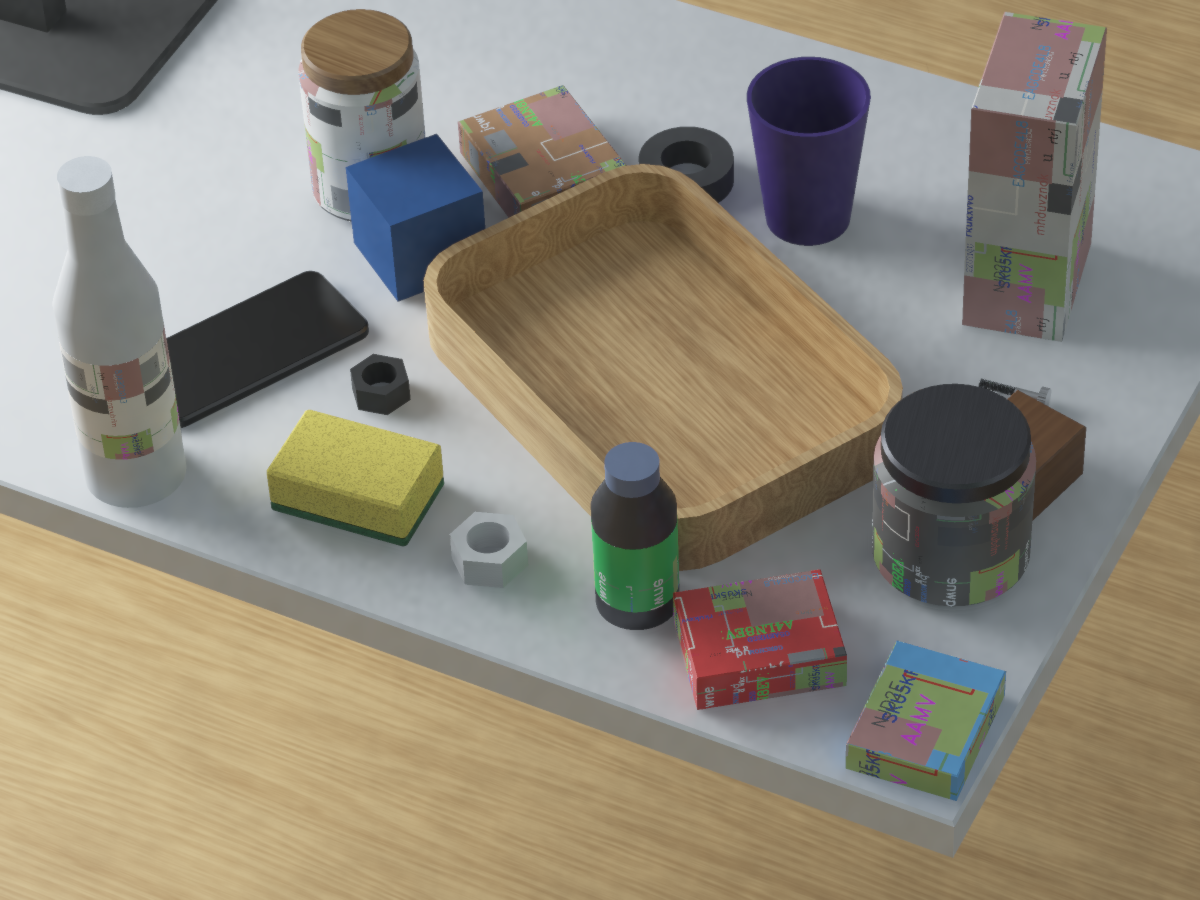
Measured from the camera, the bolt located at (x=1010, y=390) is seven feet away.
The distance between the lens and the box located at (x=1032, y=175) is seven feet.
The distance between the lens and the block located at (x=411, y=210) is eight feet.
In camera coordinates, the bottle located at (x=114, y=349) has a depth of seven feet.
